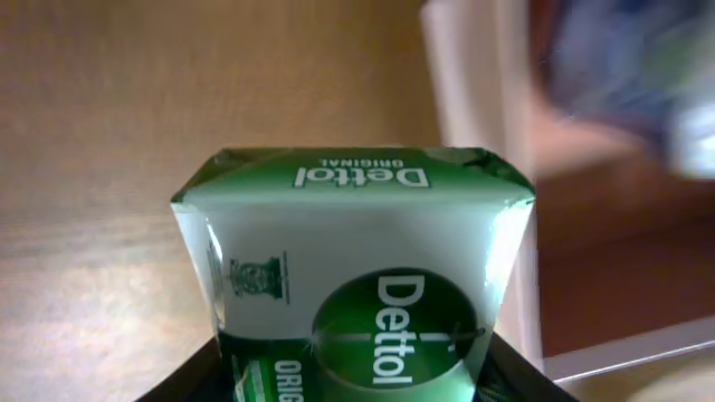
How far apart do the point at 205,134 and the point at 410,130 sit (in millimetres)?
123

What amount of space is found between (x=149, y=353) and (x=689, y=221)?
0.419 m

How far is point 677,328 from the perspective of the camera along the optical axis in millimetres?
193

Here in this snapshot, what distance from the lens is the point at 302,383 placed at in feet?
0.227

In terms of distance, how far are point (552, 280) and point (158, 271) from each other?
271mm

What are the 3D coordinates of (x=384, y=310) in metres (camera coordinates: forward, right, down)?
(0.063, 0.004, 0.019)

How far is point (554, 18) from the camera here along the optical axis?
19.7cm

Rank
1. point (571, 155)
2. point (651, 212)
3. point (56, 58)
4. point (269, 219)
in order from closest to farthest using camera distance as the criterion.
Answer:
point (269, 219)
point (56, 58)
point (571, 155)
point (651, 212)

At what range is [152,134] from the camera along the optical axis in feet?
0.689

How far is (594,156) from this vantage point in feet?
0.787

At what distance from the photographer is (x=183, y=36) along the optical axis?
190 mm

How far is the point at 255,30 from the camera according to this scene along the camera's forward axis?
0.631 ft

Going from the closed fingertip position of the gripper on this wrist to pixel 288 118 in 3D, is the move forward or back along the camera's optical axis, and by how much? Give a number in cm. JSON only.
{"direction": "forward", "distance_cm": 11.8}

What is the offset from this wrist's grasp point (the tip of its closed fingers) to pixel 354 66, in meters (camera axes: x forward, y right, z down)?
(0.109, -0.002, -0.110)

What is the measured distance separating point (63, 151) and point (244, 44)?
0.125m

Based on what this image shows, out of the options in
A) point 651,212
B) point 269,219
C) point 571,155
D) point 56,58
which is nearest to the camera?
point 269,219

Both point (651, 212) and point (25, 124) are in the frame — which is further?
point (651, 212)

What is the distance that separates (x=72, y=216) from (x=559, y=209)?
1.059 feet

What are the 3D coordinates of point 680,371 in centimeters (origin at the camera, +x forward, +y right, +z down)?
(34.0, 30.4, 16.0)

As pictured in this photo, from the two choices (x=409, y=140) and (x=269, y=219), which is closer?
(x=269, y=219)

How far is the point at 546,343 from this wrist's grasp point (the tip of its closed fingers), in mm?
153

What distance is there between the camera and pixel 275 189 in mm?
55

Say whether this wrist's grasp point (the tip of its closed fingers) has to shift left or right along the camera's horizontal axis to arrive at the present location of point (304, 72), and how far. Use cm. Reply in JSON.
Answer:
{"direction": "left", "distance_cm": 3.0}

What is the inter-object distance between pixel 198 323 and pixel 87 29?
0.654 ft

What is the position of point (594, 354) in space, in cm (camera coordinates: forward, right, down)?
(18.9, 12.4, 8.1)

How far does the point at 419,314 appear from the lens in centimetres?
6.3

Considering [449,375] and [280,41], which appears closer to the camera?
[449,375]
